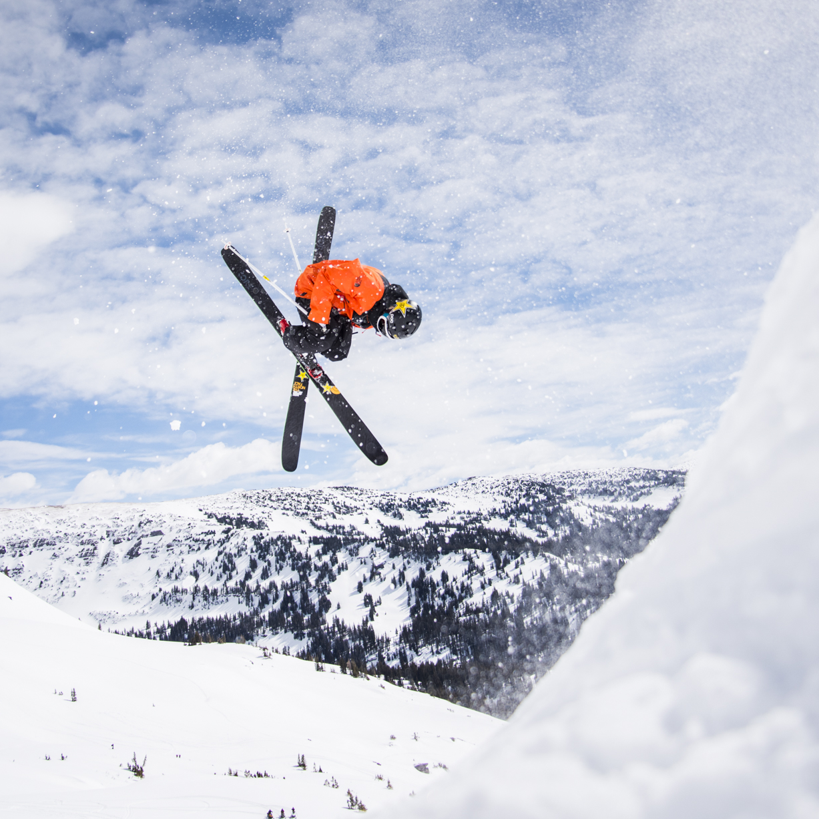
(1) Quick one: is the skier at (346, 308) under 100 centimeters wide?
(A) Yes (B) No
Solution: A
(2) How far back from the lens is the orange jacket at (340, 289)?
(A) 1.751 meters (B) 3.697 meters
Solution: B
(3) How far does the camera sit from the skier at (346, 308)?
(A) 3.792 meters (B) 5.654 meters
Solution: A
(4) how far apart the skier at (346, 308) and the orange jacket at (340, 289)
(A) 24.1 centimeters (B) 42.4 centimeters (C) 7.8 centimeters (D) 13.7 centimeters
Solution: D
